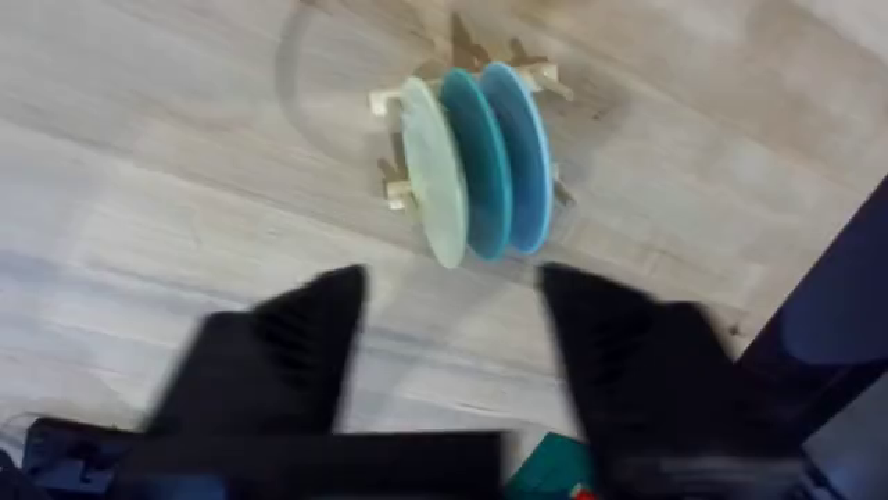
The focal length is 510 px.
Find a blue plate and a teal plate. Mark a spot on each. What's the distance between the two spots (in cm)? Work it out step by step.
Blue plate: pixel (523, 145), depth ≈ 26.6 cm
Teal plate: pixel (479, 160), depth ≈ 27.7 cm
Gap across the image ≈ 2.3 cm
Depth gap = 27.7 - 26.6 = 1.1 cm
Straight-line distance = sqrt(gap across the image^2 + depth gap^2) = sqrt(2.3^2 + 1.1^2) = 2.5 cm
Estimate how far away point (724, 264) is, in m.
0.460
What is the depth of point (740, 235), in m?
0.447
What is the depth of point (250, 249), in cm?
37.6
